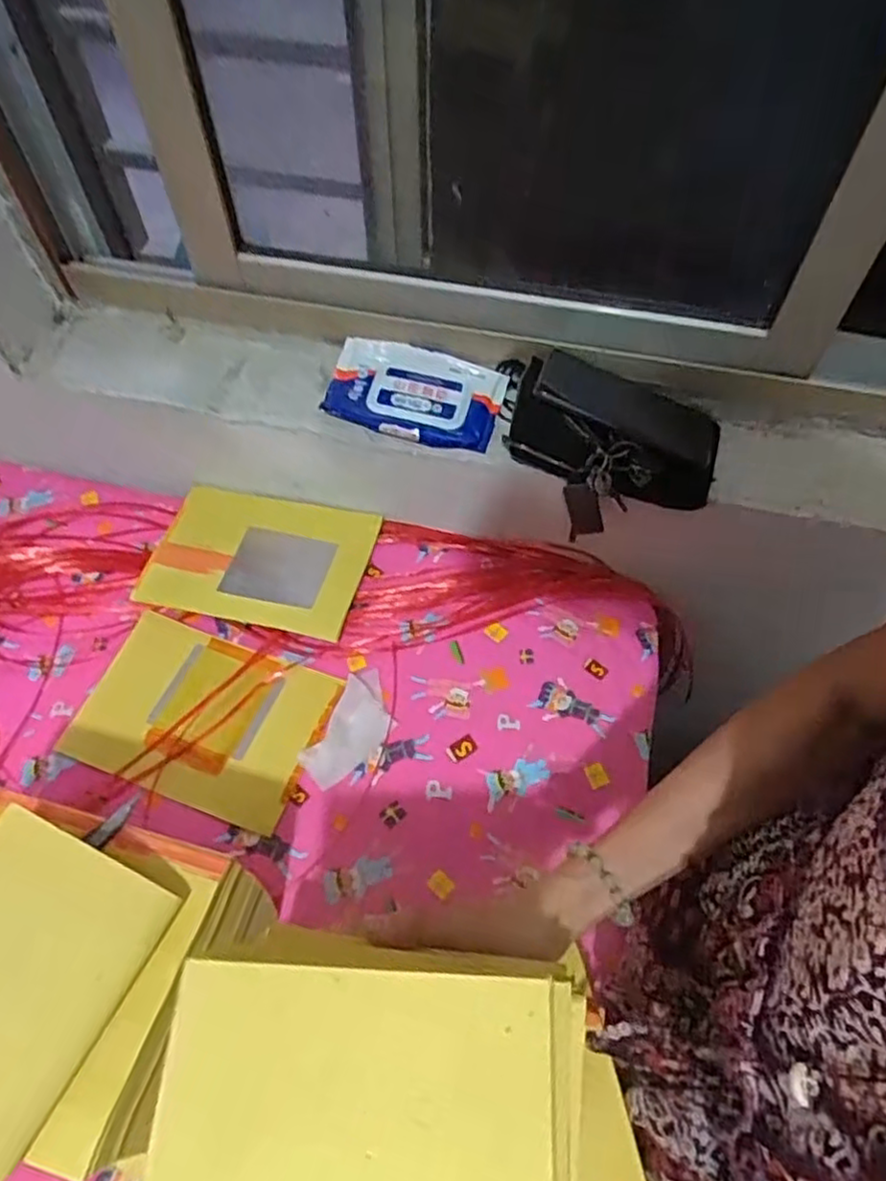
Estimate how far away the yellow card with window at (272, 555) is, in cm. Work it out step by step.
Edge pixels: (156, 546), (358, 588)
True span ≈ 22.2 cm
Span in pixels = √((358 − 156)² + (588 − 546)²) = 206 px
Focal length ≈ 690 px
Distance from the camera = focal length × true span ÷ span in pixels = 690 × 22.2 ÷ 206 = 74.4 cm
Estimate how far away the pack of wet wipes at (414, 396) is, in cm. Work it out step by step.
Edge pixels: (335, 366), (500, 413)
True span ≈ 17.0 cm
Span in pixels = √((500 − 335)² + (413 − 366)²) = 172 px
Distance from the camera = focal length × true span ÷ span in pixels = 690 × 17.0 ÷ 172 = 68.2 cm
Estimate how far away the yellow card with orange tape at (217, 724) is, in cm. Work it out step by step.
Edge pixels: (95, 684), (297, 768)
True span ≈ 21.1 cm
Span in pixels = √((297 − 95)² + (768 − 684)²) = 219 px
Distance from the camera = focal length × true span ÷ span in pixels = 690 × 21.1 ÷ 219 = 66.5 cm
